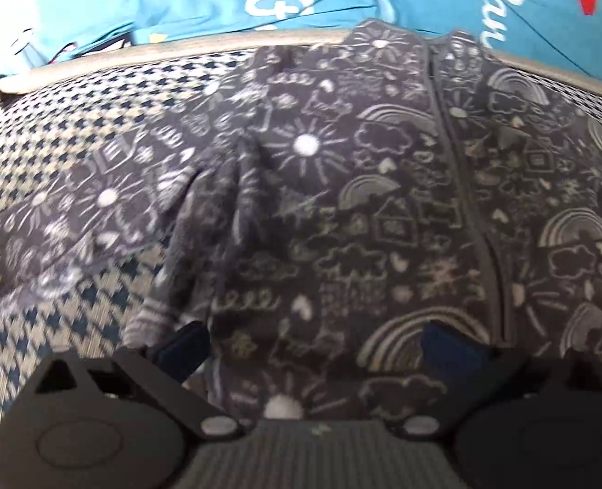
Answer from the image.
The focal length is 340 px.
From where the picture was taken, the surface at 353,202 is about 21 centimeters away.
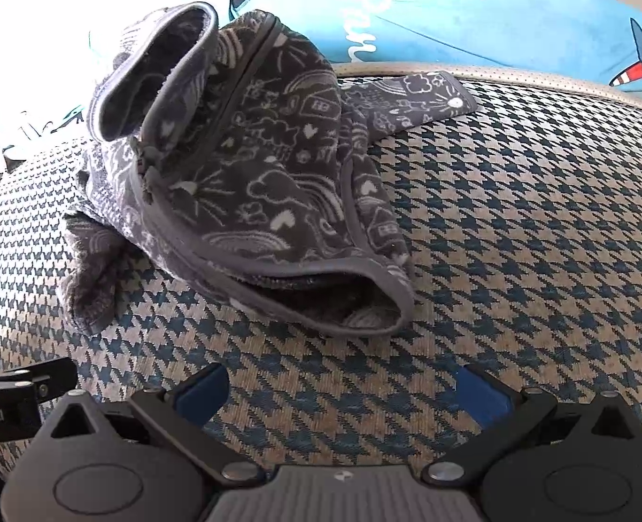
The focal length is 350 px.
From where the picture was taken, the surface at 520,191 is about 25 centimeters away.
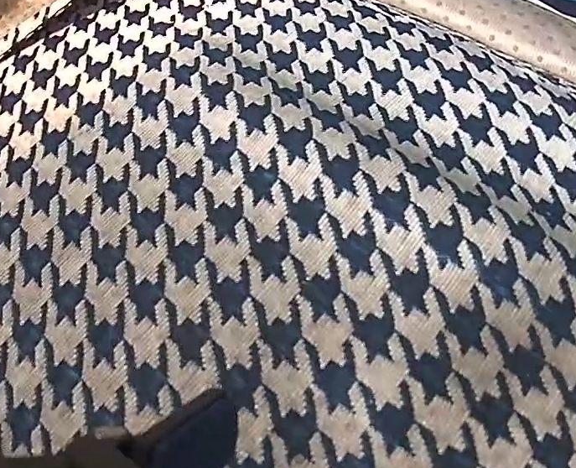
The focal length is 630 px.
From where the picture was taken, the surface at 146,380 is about 21 centimeters away.
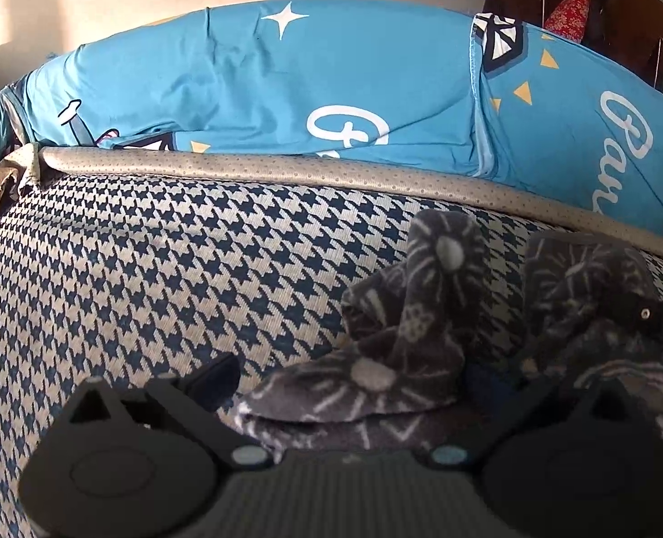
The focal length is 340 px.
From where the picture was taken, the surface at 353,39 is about 26 centimeters away.
